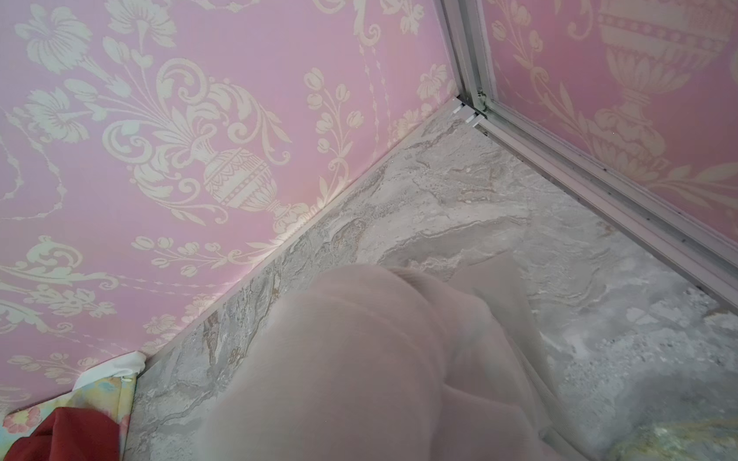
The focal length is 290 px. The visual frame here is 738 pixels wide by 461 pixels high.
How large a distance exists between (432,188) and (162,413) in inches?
19.16

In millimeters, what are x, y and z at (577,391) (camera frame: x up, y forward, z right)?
(-112, 225, 155)

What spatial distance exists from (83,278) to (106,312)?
0.073 m

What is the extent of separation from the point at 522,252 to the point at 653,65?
161 millimetres

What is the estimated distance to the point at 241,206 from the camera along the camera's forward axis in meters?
0.405

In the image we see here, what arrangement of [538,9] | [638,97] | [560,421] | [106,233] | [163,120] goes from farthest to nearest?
1. [106,233]
2. [163,120]
3. [538,9]
4. [638,97]
5. [560,421]

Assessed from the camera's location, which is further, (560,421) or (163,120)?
(163,120)

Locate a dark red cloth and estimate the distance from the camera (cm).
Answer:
[62,453], 37.1 cm

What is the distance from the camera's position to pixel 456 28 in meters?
0.349

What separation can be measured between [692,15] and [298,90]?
0.322 metres

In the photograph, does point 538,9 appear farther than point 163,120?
No

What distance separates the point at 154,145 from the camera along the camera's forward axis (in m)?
0.312

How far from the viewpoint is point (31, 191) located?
291 millimetres

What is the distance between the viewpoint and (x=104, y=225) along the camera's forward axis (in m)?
0.342

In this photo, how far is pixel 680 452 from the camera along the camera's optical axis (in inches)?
7.50

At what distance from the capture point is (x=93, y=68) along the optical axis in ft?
0.833

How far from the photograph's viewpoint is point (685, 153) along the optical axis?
243 mm

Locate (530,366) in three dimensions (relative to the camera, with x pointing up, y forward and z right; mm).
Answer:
(-103, 242, 130)
